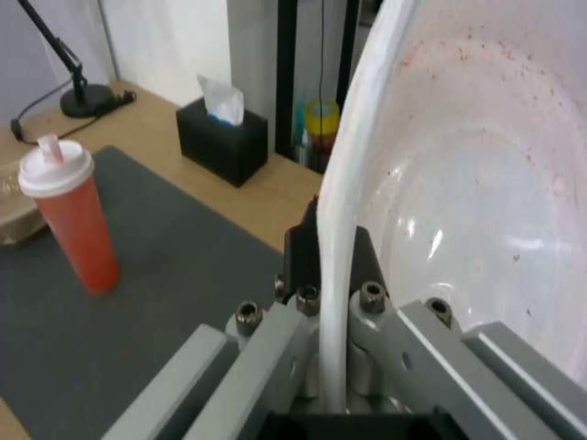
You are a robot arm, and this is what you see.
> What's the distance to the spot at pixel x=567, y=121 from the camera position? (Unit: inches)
Around 6.2 inches.
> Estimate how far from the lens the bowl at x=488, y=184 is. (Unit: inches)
The camera is 6.9 inches from the bowl at x=488, y=184.
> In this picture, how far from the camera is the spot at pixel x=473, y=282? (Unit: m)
0.180 meters, roughly.
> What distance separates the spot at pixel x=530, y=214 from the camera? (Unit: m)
It's 0.169 meters away.
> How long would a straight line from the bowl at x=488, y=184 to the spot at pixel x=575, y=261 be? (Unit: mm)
Around 52 millimeters, point to point.
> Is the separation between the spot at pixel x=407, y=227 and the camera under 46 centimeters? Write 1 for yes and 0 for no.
1
